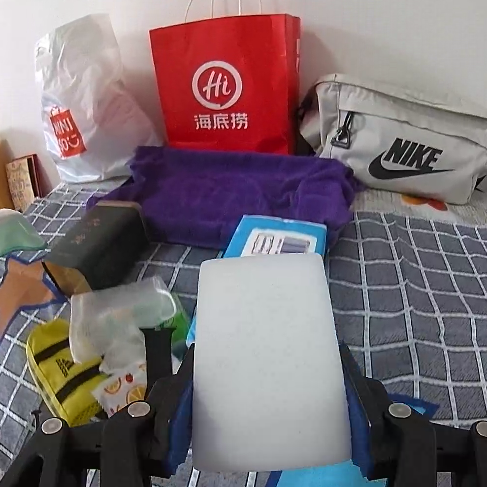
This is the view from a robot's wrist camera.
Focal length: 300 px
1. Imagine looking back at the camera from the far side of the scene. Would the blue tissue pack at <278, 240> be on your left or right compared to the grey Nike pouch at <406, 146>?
right
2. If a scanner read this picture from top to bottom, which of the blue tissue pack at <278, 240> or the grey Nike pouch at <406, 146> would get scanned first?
the grey Nike pouch
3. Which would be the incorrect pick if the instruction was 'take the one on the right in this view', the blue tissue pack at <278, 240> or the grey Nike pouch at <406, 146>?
the blue tissue pack
